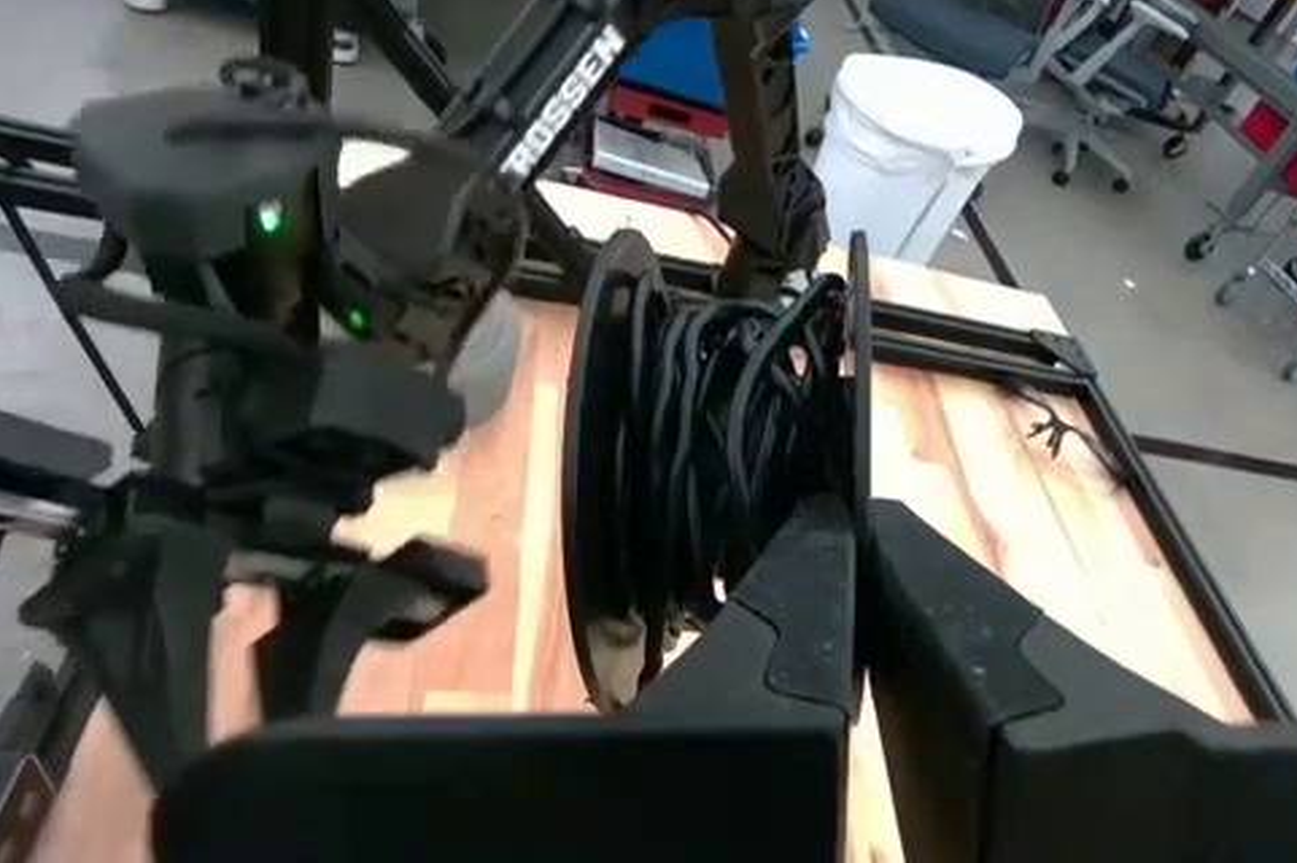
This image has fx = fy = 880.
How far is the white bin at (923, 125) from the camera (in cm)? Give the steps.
Real size ≈ 36.0 cm
Edge pixels: (826, 141), (981, 175)
Size in pixels = √((981 - 826)² + (175 - 141)²) = 159 px
Depth = focal length · real size / size in pixels = 880 · 36.0 / 159 = 199.2 cm
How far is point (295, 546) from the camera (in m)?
0.279
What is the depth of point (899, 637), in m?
0.082
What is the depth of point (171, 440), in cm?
26.0
